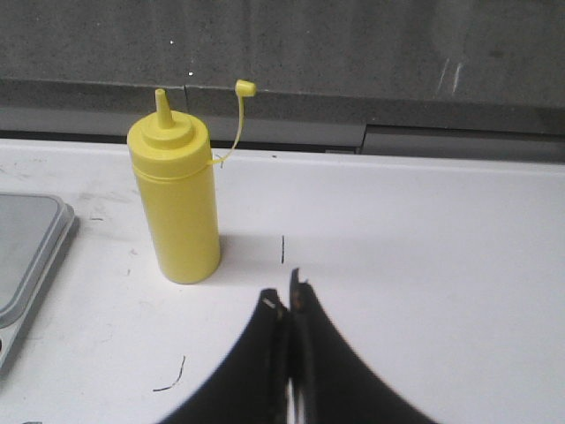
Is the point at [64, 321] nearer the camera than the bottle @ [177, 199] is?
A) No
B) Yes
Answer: A
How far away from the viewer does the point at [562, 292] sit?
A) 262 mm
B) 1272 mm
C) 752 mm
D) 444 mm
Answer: D
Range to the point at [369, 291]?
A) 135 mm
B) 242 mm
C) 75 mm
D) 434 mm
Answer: D
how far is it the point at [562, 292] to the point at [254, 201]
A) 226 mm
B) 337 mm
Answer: B
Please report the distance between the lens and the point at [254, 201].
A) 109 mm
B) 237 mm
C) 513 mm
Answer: C
